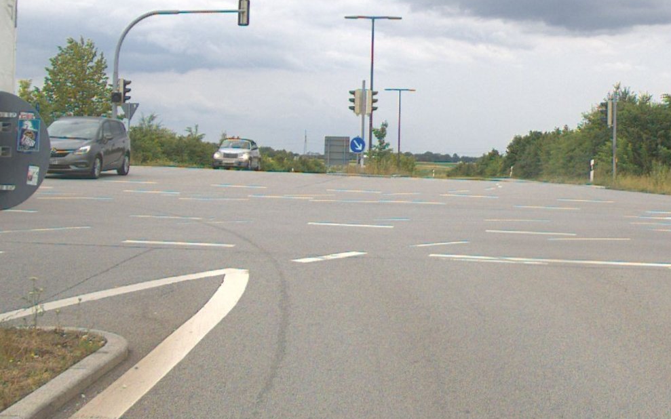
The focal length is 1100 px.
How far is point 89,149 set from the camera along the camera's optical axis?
30451 mm

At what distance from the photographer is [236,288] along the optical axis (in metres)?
10.7

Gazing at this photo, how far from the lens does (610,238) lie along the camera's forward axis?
55.7 feet

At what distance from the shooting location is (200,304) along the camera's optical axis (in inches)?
385

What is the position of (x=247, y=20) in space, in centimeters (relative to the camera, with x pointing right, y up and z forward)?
(-352, 727, 4452)

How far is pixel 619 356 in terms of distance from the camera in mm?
7813

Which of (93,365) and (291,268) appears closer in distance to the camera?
(93,365)

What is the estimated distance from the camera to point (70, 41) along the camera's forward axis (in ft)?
166

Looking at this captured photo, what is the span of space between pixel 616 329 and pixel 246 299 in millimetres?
3315

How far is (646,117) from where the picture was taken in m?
47.5

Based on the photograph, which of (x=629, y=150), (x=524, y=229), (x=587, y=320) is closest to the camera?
(x=587, y=320)

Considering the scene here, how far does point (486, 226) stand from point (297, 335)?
1025 centimetres

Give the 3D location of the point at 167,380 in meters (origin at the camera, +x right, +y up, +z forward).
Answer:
(-1.03, -1.00, 7.00)

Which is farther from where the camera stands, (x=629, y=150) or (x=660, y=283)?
(x=629, y=150)

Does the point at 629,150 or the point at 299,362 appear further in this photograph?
the point at 629,150

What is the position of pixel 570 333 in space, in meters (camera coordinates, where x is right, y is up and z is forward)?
(1.89, -0.95, 8.73)

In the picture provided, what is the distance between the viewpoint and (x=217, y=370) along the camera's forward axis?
7.30 m

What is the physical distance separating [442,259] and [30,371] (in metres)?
7.73

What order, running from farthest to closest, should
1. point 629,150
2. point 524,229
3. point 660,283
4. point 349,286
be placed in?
point 629,150 > point 524,229 > point 660,283 > point 349,286

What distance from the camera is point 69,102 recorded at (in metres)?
49.9

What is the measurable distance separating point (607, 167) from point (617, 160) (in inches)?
197

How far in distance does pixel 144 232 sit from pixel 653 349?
939 cm

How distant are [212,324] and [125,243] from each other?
5783mm
